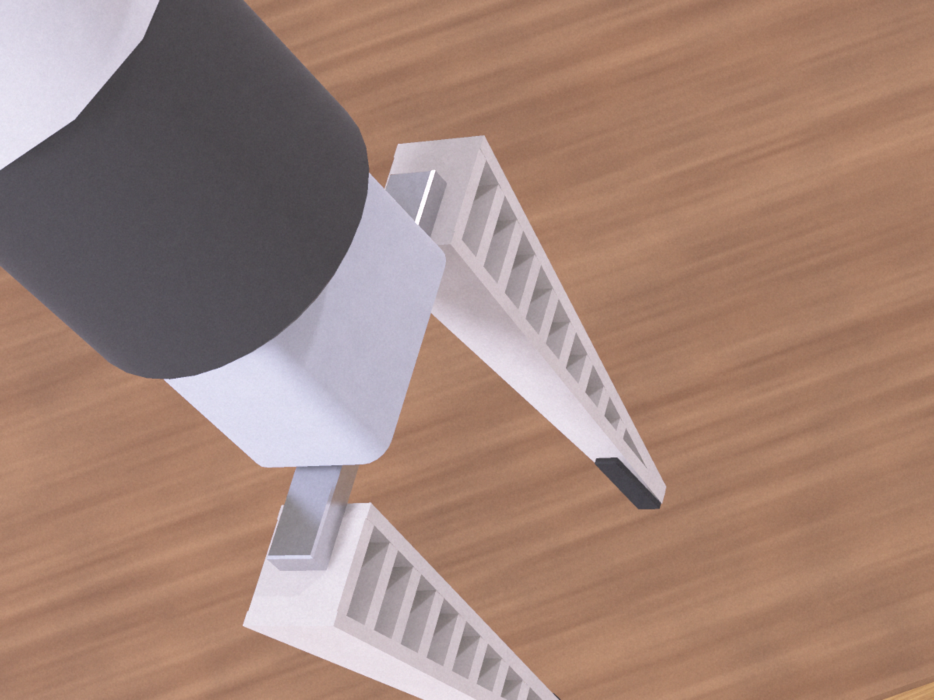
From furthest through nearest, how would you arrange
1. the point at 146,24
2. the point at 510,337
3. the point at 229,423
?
the point at 510,337, the point at 229,423, the point at 146,24

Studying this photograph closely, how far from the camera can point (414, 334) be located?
2.097 ft

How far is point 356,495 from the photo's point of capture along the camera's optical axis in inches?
40.34

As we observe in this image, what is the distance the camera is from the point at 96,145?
1.807 feet

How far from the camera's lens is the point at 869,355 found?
1.03 m

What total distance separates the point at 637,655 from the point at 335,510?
1.306 feet

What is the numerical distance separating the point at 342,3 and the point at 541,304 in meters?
0.37

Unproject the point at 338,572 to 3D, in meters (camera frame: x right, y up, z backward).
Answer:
(-0.025, -0.044, -0.629)

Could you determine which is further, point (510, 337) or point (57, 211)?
point (510, 337)

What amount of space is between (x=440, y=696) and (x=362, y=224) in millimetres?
109

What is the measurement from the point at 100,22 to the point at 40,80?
0.01m

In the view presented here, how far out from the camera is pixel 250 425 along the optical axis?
2.064ft

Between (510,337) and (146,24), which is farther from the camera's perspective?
(510,337)

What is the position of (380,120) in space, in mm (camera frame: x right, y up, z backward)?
(-28, 75, -1040)

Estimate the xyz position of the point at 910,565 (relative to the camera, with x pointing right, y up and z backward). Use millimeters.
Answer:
(142, -69, -1021)

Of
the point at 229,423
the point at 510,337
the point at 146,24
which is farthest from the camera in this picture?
the point at 510,337

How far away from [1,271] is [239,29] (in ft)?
1.56

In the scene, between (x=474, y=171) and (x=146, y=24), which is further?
(x=474, y=171)

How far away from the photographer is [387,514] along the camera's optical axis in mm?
1024

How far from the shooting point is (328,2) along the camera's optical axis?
104.5 cm

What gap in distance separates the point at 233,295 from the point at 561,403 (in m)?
0.15

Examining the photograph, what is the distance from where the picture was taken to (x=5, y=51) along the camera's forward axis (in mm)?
524

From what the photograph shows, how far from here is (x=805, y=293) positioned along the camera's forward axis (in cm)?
103.2
